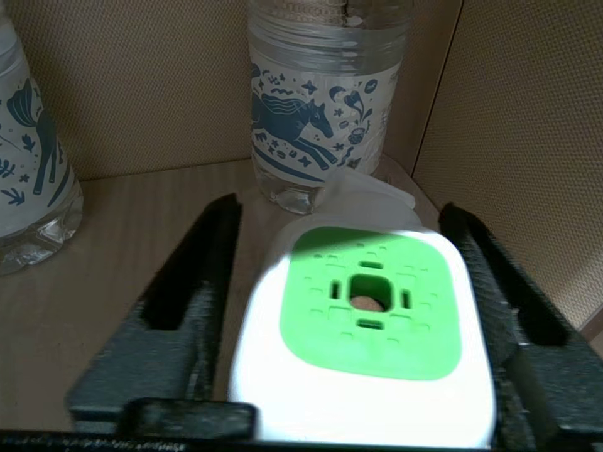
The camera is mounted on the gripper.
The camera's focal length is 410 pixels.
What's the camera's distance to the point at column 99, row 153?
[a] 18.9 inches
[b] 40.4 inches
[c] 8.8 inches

[c]

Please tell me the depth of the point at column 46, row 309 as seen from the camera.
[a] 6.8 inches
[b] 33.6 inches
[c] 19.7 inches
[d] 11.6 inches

[a]

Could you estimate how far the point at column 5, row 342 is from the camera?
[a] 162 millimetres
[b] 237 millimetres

[a]

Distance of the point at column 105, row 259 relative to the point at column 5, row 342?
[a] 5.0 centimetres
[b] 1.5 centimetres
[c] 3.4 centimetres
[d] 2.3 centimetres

[a]

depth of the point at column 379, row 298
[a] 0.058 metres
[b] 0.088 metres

[b]

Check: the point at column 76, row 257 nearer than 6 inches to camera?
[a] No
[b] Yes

[a]

